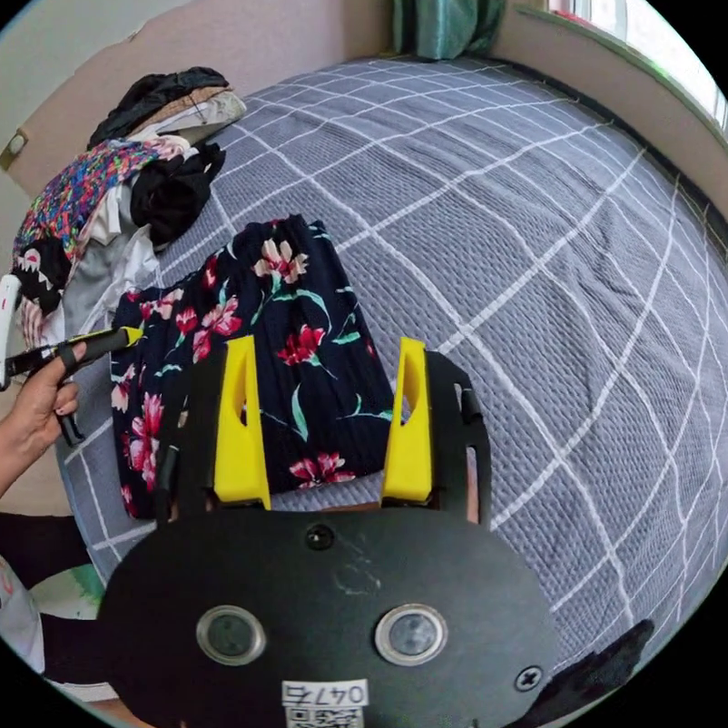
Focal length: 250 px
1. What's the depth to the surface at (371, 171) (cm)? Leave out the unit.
34.0
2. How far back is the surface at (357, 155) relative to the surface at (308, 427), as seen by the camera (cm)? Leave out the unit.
11.1
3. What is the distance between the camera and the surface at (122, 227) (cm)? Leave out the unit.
28.1
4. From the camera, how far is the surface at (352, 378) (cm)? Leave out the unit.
25.2
